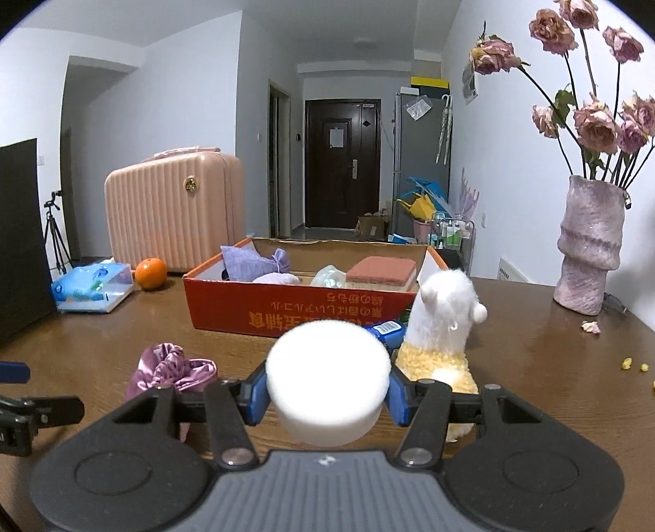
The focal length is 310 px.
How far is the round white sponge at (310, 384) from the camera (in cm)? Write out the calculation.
Real size ≈ 4.6 cm
Edges: (267, 387), (389, 379)
Size in the image = √((389 - 267)² + (387 - 379)²) = 122 px
Distance = focal length · real size / size in the image = 310 · 4.6 / 122 = 11.7 cm
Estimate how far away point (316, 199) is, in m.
4.754
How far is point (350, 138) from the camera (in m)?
4.272
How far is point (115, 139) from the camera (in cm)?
257.3
